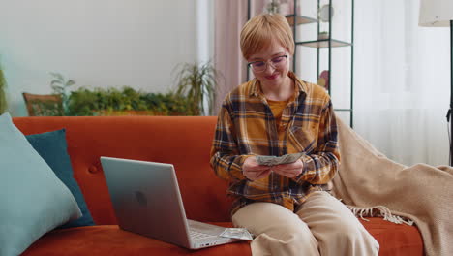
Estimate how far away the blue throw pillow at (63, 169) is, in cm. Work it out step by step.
Endpoints: (44, 132), (75, 226)
True size ≈ 35.0 cm
Apparent size = √((75 − 44)² + (226 − 132)²) = 99 px
Focal length ≈ 460 px
Depth = focal length × true size ÷ apparent size = 460 × 35.0 ÷ 99 = 162.6 cm
